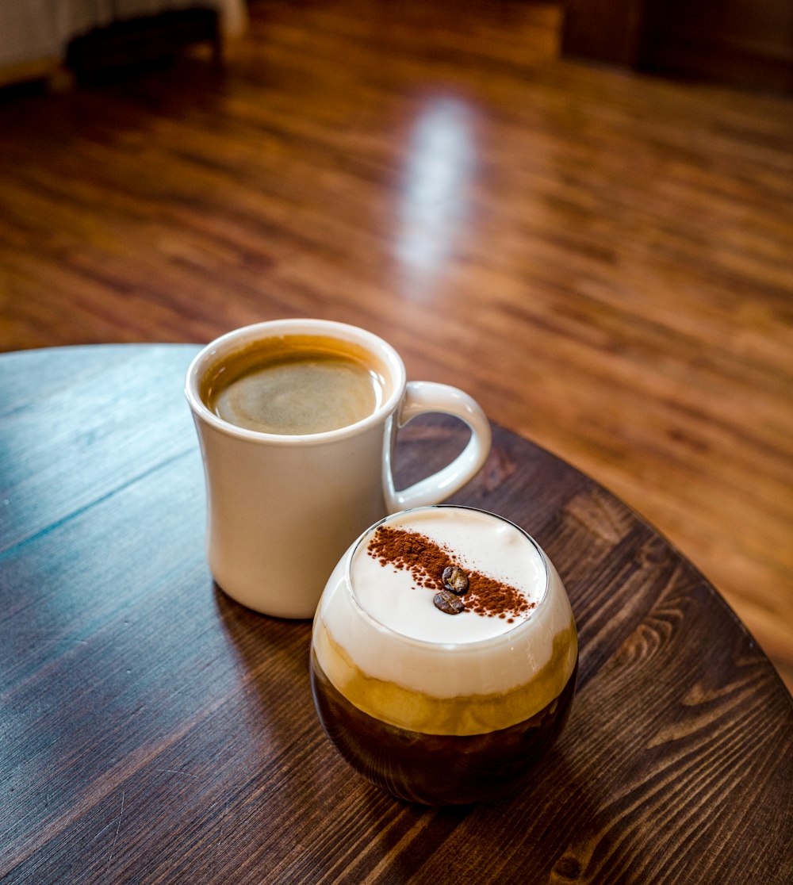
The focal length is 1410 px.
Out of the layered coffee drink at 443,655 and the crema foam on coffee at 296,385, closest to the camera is the layered coffee drink.
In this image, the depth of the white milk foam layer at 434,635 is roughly 46.1cm.
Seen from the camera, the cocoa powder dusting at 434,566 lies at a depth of 48.4cm.
